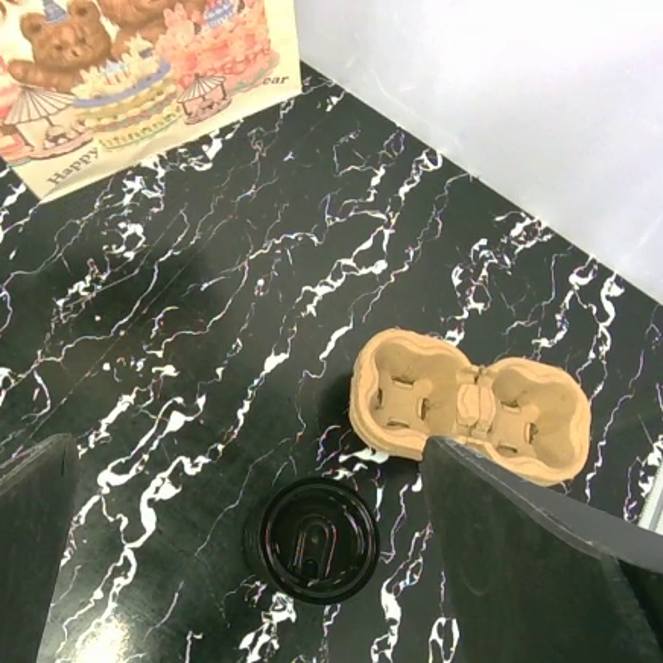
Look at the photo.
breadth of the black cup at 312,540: 9.0 cm.
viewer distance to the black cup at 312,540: 44.0 cm.
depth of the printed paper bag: 35.1 cm.
